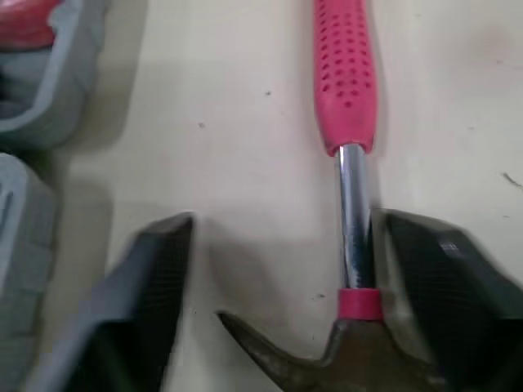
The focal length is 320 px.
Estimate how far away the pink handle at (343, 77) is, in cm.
10.8
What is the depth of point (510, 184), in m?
0.102
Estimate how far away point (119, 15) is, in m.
0.137
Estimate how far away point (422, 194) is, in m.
0.104
